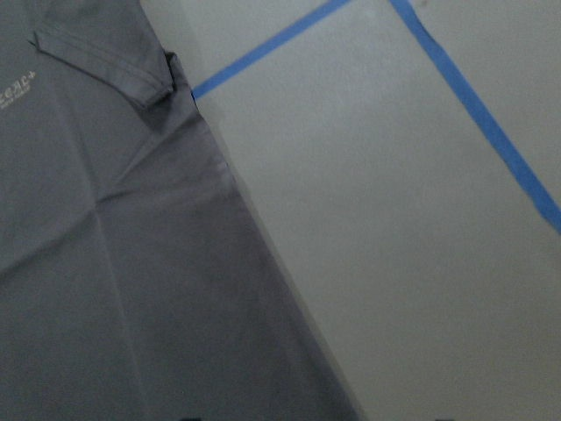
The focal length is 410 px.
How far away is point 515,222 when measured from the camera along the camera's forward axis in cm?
22.5

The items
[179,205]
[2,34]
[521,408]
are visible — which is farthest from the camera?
[2,34]

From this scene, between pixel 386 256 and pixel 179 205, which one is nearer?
pixel 386 256

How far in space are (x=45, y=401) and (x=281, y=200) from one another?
22.4 cm

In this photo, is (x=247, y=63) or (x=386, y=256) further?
(x=247, y=63)

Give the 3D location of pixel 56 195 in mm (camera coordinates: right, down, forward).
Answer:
(-180, -11, 324)

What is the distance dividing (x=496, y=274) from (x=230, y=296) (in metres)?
0.160

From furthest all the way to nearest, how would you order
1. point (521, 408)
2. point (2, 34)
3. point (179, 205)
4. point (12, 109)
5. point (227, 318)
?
1. point (2, 34)
2. point (12, 109)
3. point (179, 205)
4. point (227, 318)
5. point (521, 408)

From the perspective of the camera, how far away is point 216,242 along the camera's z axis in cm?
27.6

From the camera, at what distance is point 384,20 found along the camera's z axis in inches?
10.67

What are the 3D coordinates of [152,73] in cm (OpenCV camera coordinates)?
(-9.9, -10.4, 31.1)

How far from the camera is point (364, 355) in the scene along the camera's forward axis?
0.235 meters

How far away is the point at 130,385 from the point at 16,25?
1.125ft

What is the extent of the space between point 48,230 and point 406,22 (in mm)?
305

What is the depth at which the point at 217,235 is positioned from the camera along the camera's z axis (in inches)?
10.91

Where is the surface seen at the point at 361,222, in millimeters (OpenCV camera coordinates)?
(49, 8, 250)

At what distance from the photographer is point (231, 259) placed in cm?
27.1

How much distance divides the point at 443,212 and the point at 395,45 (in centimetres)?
11.5

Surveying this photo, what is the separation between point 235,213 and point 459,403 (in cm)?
17.3

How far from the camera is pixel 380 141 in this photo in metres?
0.257

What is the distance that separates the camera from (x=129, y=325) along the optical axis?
282 millimetres

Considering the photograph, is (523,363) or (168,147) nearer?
(523,363)

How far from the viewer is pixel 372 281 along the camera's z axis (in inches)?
9.52
